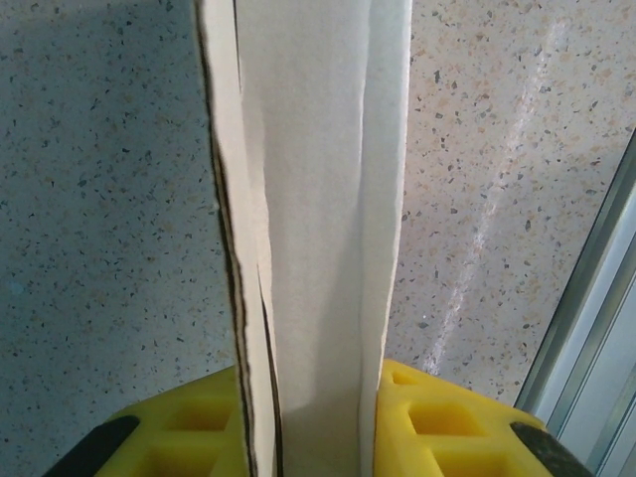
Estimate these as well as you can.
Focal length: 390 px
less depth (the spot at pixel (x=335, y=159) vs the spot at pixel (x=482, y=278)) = the spot at pixel (x=335, y=159)
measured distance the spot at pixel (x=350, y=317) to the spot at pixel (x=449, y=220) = 141 millimetres
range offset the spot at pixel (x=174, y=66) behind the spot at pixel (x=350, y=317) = 116 millimetres
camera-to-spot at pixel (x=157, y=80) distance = 187 millimetres
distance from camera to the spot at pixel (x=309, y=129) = 61 millimetres
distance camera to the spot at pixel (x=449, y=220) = 194 millimetres
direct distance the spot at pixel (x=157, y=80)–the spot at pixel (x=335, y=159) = 161 millimetres
